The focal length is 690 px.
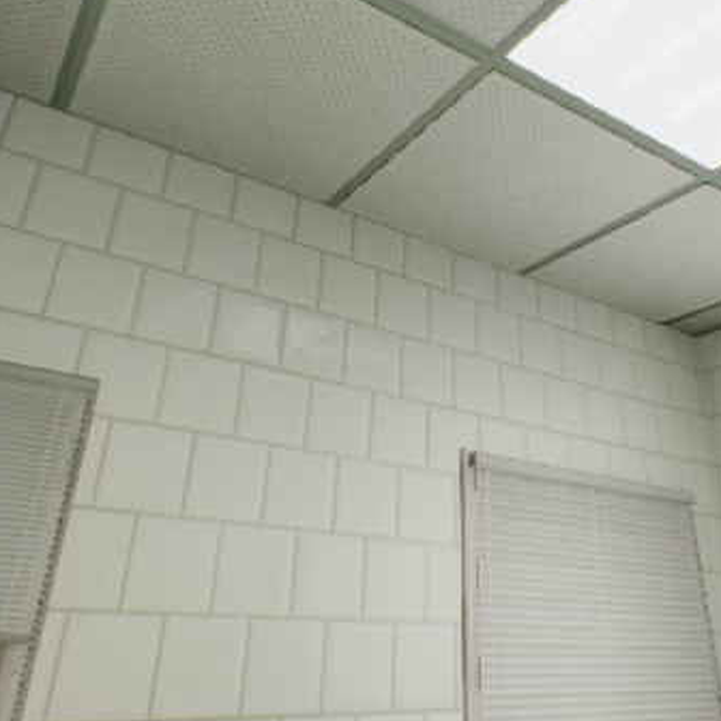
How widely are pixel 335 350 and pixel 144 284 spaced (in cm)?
71

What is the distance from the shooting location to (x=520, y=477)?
2.77 m

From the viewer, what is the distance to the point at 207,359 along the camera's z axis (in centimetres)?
227

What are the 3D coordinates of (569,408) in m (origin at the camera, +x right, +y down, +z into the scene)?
(0.94, 0.20, 3.08)

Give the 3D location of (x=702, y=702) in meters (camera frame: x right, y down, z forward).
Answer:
(1.40, 1.36, 2.96)

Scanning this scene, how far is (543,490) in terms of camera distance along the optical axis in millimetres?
2818

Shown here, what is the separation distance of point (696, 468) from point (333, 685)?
216cm

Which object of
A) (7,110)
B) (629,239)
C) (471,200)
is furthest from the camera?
(629,239)

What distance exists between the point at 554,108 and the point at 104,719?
2084mm

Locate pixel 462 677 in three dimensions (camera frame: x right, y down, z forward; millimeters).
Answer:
(349, 1034, 2465)

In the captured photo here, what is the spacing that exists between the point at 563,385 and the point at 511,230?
79cm

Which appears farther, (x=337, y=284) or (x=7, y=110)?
(x=337, y=284)

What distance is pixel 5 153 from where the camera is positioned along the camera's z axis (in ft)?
6.85

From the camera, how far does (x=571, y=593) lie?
2754 millimetres

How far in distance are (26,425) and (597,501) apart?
7.20 ft

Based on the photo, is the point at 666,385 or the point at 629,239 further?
the point at 666,385

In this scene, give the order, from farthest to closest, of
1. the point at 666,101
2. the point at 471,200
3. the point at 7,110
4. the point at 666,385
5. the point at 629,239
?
the point at 666,385
the point at 629,239
the point at 471,200
the point at 7,110
the point at 666,101

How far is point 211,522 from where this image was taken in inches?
84.8

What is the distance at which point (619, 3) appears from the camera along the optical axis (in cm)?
162

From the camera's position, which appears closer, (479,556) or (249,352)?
(249,352)

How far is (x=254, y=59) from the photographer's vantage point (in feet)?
6.23

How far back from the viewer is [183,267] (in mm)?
2299

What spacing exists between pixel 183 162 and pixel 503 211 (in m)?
1.21
